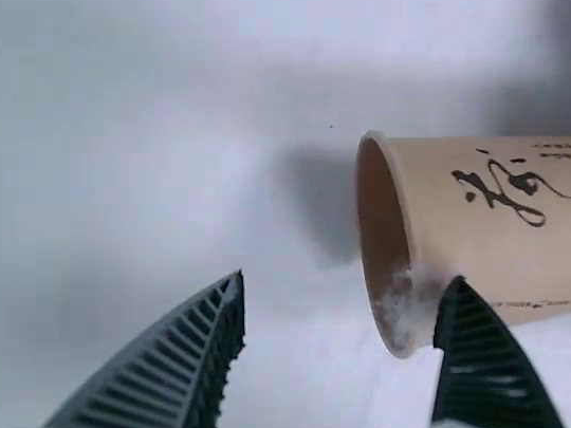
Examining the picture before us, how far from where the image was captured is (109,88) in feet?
0.646

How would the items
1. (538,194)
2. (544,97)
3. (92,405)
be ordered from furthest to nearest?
(544,97)
(538,194)
(92,405)

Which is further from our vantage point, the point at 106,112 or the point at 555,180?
the point at 106,112

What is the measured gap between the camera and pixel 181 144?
200 millimetres

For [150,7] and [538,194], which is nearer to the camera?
[538,194]

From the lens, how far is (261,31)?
188 mm

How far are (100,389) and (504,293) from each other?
102mm

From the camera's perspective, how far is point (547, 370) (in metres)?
0.209

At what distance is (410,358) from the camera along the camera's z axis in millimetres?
213

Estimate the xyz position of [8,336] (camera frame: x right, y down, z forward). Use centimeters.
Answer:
(-13.1, 5.8, 22.4)

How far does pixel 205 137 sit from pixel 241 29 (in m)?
0.046

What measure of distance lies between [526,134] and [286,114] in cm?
9.4

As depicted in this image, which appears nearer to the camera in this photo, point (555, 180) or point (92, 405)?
point (92, 405)

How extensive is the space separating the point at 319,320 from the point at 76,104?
14.0 centimetres

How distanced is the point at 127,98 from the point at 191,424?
0.149m

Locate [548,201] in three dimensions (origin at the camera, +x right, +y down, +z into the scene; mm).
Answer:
(70, -3, 130)

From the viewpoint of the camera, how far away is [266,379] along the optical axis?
8.64 inches

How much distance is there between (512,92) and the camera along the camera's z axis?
18.6cm

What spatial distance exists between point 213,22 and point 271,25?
23 mm

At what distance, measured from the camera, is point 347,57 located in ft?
0.616

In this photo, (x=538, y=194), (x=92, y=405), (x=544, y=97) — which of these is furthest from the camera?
(x=544, y=97)

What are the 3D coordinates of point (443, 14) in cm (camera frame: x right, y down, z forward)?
(6.0, -7.6, 18.2)

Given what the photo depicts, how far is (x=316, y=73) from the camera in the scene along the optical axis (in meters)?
0.190
